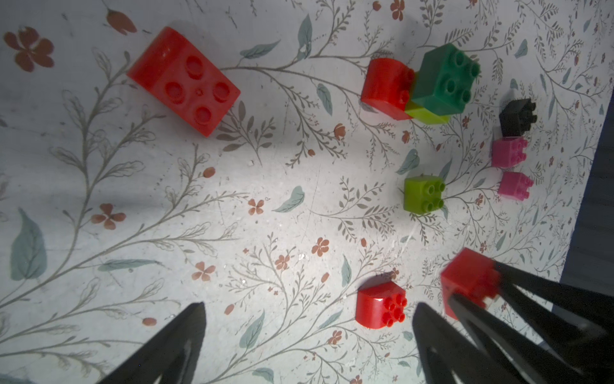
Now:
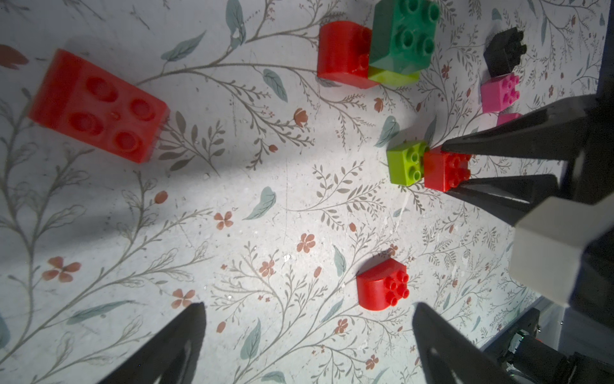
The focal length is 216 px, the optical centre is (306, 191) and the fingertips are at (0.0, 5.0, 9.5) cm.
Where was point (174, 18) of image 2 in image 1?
[257, 24]
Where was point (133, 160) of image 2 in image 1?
[203, 133]
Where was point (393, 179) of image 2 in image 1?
[406, 206]
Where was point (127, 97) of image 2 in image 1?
[213, 79]
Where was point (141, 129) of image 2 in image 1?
[216, 108]
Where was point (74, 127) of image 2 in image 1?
[166, 92]
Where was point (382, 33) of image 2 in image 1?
[428, 77]
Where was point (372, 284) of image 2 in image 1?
[373, 301]
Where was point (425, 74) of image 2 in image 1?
[449, 120]
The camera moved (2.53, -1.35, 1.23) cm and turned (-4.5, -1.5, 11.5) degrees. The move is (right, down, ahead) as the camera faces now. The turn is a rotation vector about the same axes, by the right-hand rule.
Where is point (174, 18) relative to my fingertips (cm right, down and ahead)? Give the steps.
In image 1: (257, 24)
Lens distortion: small
Corrected for the turn = (257, 24) rotated by (4.5, 1.5, -11.5) degrees = (224, 10)
Parallax in x = 224 - 174 = 50 px
Pixels from centre = 224 - 306 = -82 px
Depth = (focal length * move right - pixels from centre * move ahead) / parallax = (216 * 2.53 - (-82) * 1.23) / 50 = (546.48 - (-100.86)) / 50 = 647.34 / 50 = 12.9 cm
Right of the camera: about -7.9 cm
Down from the camera: about -9.7 cm
From the fingertips = (right, down, depth) - fingertips = (-7.9, -9.7, 12.9) - (0.0, 5.0, 9.5) = (-7.9, -14.7, 3.4) cm
Between the fingers? no
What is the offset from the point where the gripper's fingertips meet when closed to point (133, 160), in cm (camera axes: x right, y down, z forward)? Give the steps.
In image 1: (203, 133)
Lens distortion: small
Corrected for the turn = (203, 133) rotated by (4.5, 1.5, -11.5) degrees = (197, 137)
Parallax in x = 197 - 133 = 64 px
Pixels from centre = 197 - 306 = -109 px
Depth = (focal length * move right - pixels from centre * move ahead) / parallax = (216 * 2.53 - (-109) * 1.23) / 64 = (546.48 - (-134.07)) / 64 = 680.55 / 64 = 10.6 cm
Right of the camera = (x - centre x) * depth / focal length = (133 - 306) * 10.6 / 216 = -8.5 cm
Down from the camera = (y - centre y) * depth / focal length = (160 - 191) * 10.6 / 216 = -1.5 cm
From the fingertips = (right, down, depth) - fingertips = (-8.5, -1.5, 10.6) - (0.0, 5.0, 9.5) = (-8.5, -6.5, 1.1) cm
Between the fingers? no
